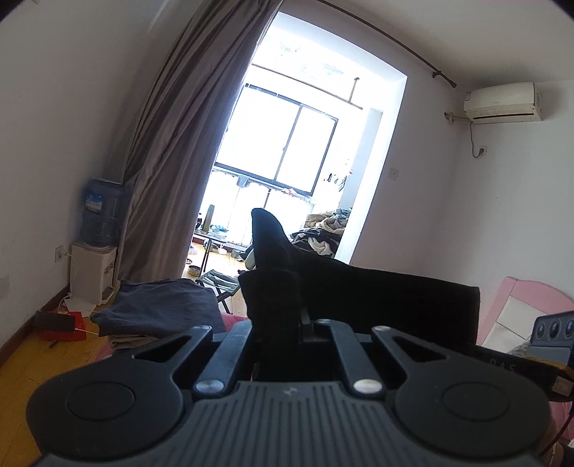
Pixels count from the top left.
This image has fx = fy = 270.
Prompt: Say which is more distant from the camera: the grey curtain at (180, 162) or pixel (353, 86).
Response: pixel (353, 86)

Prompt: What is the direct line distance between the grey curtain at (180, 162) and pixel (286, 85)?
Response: ~2.0 meters

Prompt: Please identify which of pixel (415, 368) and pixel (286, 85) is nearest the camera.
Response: pixel (415, 368)

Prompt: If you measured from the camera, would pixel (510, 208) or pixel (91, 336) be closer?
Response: pixel (91, 336)

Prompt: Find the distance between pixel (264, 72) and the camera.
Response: ~2.6 meters

